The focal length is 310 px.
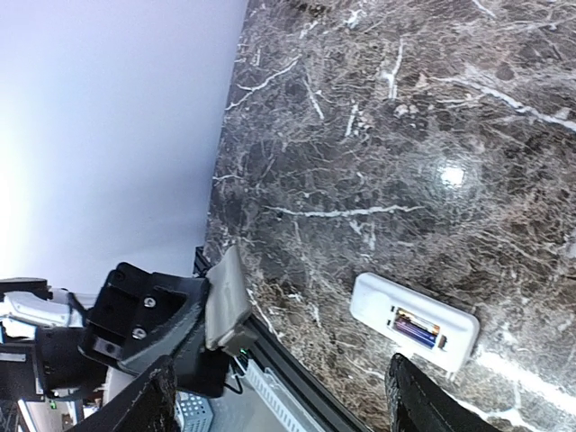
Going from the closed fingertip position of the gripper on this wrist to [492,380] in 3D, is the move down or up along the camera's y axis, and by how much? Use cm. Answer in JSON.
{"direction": "down", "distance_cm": 7.6}

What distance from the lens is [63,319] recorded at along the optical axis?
0.943 ft

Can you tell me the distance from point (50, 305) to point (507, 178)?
1.622 ft

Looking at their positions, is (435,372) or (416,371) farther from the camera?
(435,372)

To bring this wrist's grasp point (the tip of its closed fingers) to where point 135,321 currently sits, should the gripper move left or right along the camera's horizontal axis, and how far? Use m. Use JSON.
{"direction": "left", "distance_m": 0.087}

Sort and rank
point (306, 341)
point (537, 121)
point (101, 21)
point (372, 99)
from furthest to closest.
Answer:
1. point (101, 21)
2. point (306, 341)
3. point (372, 99)
4. point (537, 121)

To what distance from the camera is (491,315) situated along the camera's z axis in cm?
18.9

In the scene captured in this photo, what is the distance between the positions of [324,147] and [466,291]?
0.237 m

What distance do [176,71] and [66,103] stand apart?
268 millimetres

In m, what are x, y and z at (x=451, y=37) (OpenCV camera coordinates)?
(0.159, -0.166, 0.221)

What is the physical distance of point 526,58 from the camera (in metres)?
0.164

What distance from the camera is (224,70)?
69.0 cm

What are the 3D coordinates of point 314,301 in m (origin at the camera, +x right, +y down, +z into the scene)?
(0.044, 0.106, 0.372)

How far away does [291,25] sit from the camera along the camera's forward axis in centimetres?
45.5

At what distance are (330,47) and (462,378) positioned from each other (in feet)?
1.338

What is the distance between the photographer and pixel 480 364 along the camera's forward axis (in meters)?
0.190

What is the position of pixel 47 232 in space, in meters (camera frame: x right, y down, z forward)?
(-0.540, 0.037, 0.576)

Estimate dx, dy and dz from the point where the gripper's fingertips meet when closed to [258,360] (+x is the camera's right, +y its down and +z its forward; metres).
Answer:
(-0.035, 0.189, 0.386)

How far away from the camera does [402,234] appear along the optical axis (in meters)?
0.271

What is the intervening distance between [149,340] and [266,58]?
52.0 centimetres

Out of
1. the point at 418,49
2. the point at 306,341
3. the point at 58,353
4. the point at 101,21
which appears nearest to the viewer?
the point at 58,353

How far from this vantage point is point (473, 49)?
204 mm

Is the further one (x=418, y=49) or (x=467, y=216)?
(x=418, y=49)

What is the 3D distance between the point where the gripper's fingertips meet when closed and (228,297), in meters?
0.038

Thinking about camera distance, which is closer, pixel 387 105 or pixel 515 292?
pixel 515 292

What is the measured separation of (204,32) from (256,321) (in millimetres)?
658

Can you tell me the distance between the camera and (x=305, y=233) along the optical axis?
1.305ft
